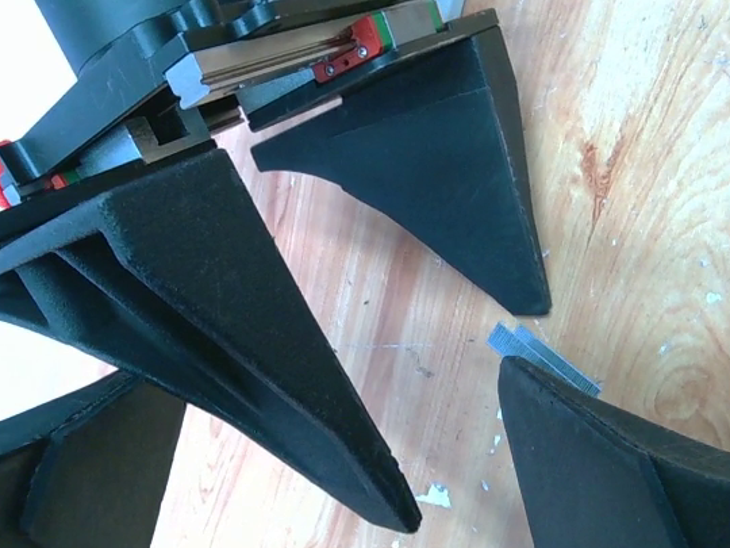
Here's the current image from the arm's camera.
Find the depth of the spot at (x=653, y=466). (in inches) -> 2.9in
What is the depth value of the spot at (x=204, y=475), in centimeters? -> 29.4cm
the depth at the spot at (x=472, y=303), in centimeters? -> 17.9cm
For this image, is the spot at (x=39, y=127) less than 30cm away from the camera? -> yes
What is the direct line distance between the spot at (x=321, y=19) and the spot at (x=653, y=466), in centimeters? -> 9.4cm
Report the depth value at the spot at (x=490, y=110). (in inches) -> 5.6in
